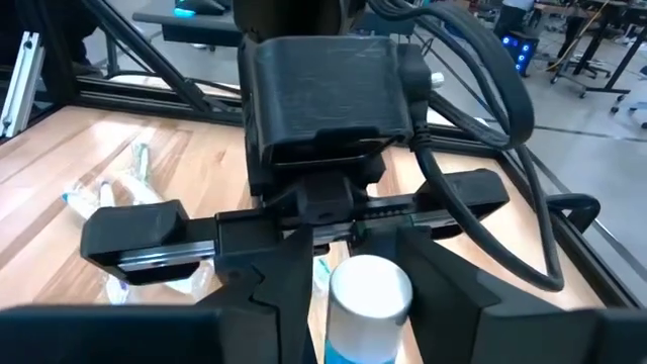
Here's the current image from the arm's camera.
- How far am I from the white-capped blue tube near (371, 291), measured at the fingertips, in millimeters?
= 26
